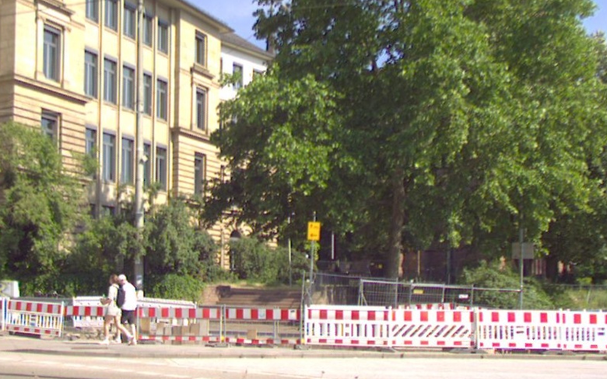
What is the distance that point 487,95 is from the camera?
3289 cm

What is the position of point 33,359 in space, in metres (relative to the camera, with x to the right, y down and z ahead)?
(-5.77, 3.52, 15.76)

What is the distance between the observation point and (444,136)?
34.2 metres

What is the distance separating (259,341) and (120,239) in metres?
7.65

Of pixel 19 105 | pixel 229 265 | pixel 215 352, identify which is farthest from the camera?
pixel 229 265

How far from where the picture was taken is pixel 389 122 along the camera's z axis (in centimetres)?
3626

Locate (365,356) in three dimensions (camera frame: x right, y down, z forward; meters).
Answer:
(1.43, 3.86, 18.65)

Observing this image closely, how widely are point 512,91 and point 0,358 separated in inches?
1135

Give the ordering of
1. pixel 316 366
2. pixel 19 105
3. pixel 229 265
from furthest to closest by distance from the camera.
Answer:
1. pixel 229 265
2. pixel 19 105
3. pixel 316 366

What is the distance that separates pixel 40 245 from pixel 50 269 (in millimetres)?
989

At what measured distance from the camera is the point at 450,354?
19.6 meters

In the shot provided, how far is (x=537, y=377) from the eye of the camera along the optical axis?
14.2 m

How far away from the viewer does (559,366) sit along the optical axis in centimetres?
1758

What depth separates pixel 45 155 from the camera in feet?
99.0

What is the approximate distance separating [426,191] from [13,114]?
20.1 metres

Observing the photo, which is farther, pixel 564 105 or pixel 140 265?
pixel 564 105

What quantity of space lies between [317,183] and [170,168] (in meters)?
20.6

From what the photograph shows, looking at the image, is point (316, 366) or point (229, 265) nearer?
point (316, 366)

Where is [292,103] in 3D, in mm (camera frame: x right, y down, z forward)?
(-549, -3285, 31528)

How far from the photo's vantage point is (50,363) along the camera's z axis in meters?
14.9

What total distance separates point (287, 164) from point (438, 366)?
50.6ft

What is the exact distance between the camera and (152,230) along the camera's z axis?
27.3 metres

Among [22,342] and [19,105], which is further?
[19,105]
